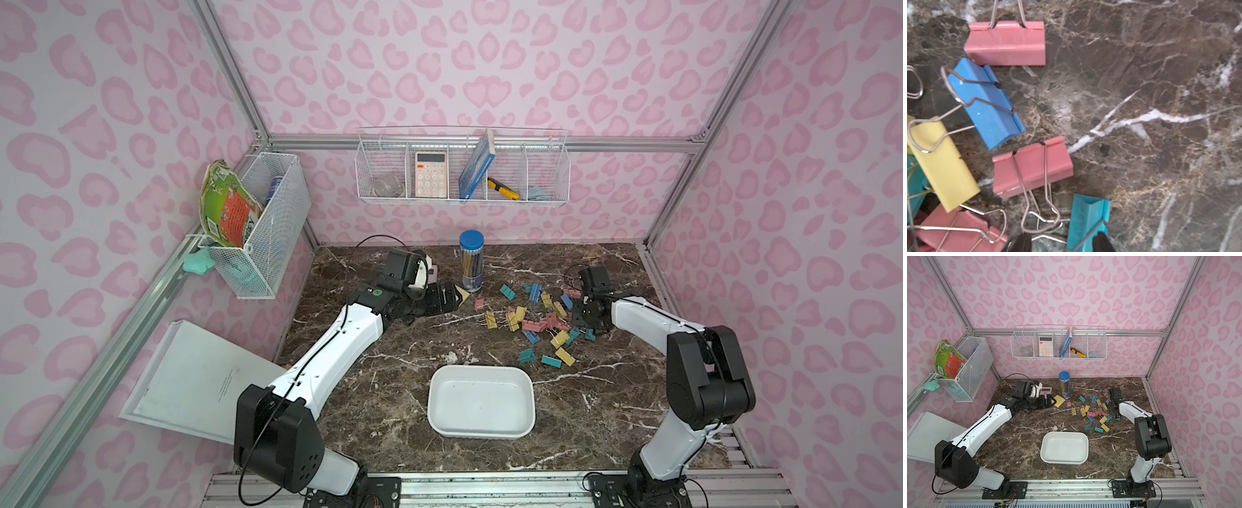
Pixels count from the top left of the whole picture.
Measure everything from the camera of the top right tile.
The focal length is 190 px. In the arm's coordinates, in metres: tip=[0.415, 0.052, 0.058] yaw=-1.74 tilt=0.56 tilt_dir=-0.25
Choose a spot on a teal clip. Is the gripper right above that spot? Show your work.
Teal clip: pixel (1085, 239)
Spot straight below the gripper: (1057, 215)
Offset right in the image ≈ 0.018 m
Offset up in the image ≈ -0.009 m
Image right, in the arm's axes = (cos(yaw), sin(yaw)) = (cos(-1.74), sin(-1.74)) = (-0.168, -0.986)
Image up, in the arm's axes = (-sin(yaw), cos(yaw)) = (0.986, -0.168)
Move = offset right × image right + offset up × image up = 0.018 × (-0.168, -0.986) + (-0.009) × (0.986, -0.168) = (-0.012, -0.016) m
Goal = tip + move = (0.415, 0.052) + (-0.012, -0.016) = (0.403, 0.036) m
Length of the move = √((-0.012)² + (-0.016)²) = 0.02000 m
Lined up (within 0.02 m)? 0.02000 ≥ 0.02, so no
